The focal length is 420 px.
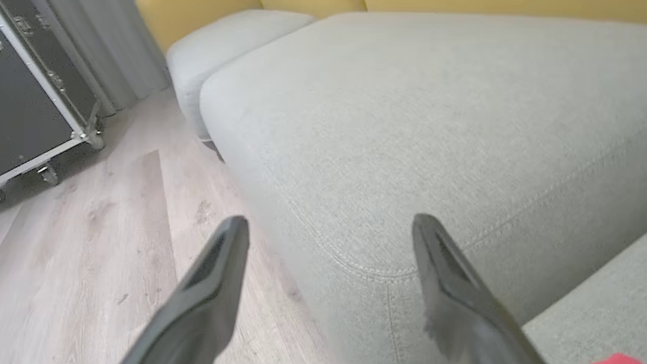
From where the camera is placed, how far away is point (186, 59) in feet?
5.312

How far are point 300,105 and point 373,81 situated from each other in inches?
4.93

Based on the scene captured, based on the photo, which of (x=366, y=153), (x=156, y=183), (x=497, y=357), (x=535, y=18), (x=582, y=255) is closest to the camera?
(x=497, y=357)

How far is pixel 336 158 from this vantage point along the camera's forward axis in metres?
0.512

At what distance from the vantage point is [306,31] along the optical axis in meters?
1.164

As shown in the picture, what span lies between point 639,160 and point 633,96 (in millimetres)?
76

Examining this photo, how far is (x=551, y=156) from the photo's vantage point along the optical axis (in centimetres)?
39.7

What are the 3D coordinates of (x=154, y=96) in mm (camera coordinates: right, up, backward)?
(-1167, 591, -2939)

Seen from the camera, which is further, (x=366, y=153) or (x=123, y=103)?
(x=123, y=103)

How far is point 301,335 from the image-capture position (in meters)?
0.767

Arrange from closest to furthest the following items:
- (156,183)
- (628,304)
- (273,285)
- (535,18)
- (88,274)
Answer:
(628,304)
(535,18)
(273,285)
(88,274)
(156,183)

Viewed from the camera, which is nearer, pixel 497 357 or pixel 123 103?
pixel 497 357

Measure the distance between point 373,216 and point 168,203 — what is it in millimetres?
1147

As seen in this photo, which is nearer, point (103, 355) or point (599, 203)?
point (599, 203)

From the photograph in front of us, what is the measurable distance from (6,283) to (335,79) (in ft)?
4.370

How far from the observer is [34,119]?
1.916 meters

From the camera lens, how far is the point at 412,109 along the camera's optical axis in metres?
0.524

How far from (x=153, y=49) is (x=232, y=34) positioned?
62.77 inches

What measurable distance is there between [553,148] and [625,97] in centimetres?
10.8

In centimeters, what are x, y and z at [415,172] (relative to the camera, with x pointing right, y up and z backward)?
(9.4, 1.0, -42.8)

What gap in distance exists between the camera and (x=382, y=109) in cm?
55.5

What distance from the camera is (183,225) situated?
1.250m

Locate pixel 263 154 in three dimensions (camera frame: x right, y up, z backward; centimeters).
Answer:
(-9.2, 4.1, -64.9)
